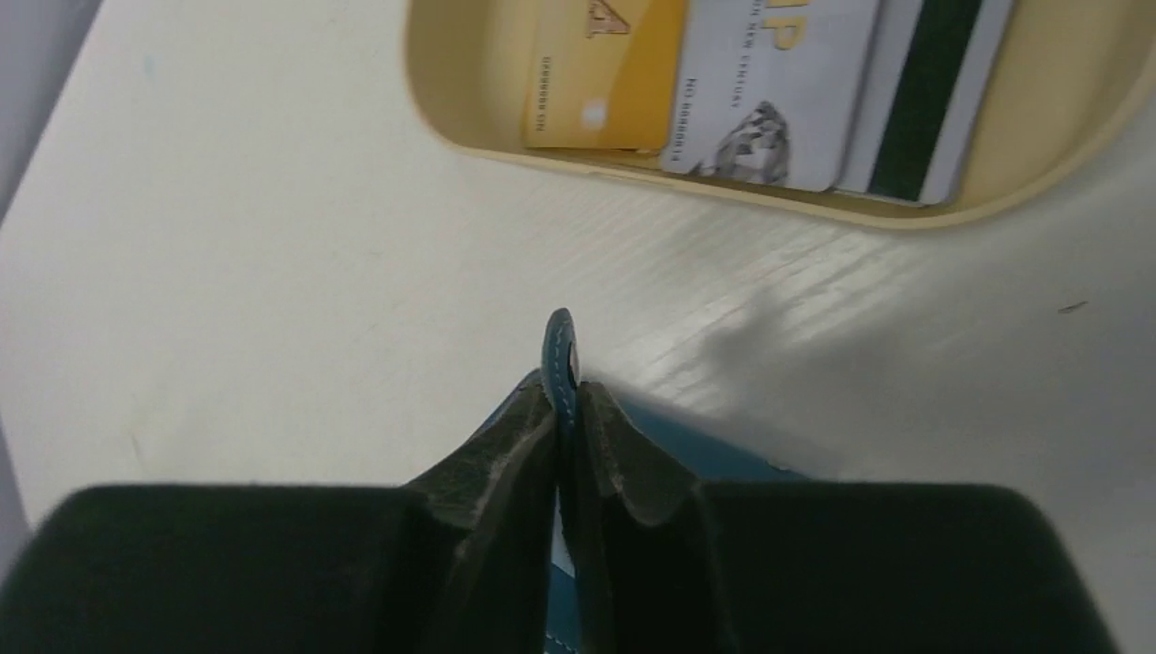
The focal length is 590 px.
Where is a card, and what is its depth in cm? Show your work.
Pixel: (772, 51)
Opposite edges: (679, 68), (854, 101)
Apparent size = √((854 - 679)² + (101 - 68)²) = 178 px
True size ≈ 5.1 cm
Distance = focal length × true size / apparent size = 590 × 5.1 / 178 = 16.9 cm
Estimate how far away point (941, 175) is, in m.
0.14
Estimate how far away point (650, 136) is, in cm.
18.1
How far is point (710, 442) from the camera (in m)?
0.19
